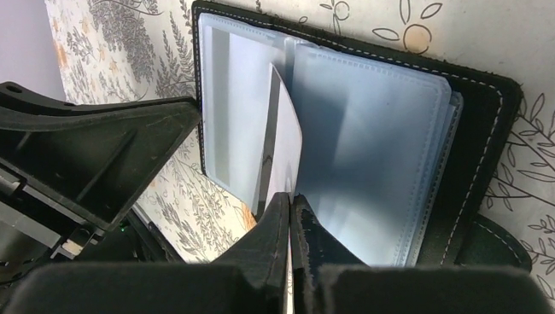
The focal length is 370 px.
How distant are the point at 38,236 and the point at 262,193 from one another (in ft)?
0.392

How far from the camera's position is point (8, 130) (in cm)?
19.3

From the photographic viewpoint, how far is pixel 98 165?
20.8 cm

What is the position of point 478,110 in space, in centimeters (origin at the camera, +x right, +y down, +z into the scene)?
(5.4, -1.3, 9.7)

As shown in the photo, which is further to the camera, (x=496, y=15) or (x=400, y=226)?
(x=400, y=226)

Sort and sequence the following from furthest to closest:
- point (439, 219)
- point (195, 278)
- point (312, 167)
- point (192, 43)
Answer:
point (192, 43) > point (312, 167) > point (439, 219) > point (195, 278)

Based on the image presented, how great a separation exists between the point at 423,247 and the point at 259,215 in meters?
0.091

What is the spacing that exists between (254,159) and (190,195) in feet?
0.378

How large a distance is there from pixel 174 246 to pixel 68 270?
32.6 centimetres

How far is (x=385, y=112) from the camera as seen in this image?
0.380 ft

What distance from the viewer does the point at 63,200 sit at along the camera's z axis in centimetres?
19.8

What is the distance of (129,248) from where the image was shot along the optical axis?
39.3 centimetres

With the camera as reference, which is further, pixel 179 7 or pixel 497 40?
pixel 179 7

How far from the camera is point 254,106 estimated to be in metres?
0.172

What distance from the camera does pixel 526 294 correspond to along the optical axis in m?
0.031

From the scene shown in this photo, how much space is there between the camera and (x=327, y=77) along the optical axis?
13.1 cm

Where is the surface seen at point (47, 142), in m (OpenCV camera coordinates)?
(-0.122, -0.007, 0.200)

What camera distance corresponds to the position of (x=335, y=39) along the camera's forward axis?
0.130m

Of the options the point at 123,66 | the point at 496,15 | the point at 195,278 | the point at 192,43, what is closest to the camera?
the point at 195,278

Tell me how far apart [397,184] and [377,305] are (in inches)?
3.72

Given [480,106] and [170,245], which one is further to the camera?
[170,245]

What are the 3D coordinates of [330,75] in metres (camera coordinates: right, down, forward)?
(0.019, -0.029, 0.130)

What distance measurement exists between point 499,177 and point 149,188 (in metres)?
0.312
